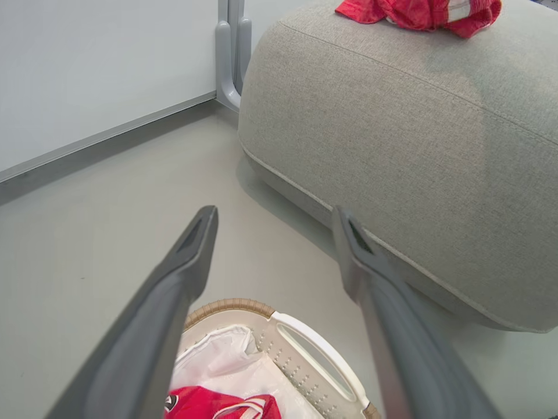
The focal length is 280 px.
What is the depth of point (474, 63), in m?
0.309
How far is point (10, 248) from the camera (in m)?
0.448
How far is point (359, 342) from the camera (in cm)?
42.5
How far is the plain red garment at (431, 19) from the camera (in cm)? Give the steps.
True size ≈ 16.5 cm
Endpoints: (351, 19), (496, 19)
Size in the image = 496 − 351 = 145 px
Depth = focal length × true size / size in the image = 280 × 16.5 / 145 = 31.9 cm
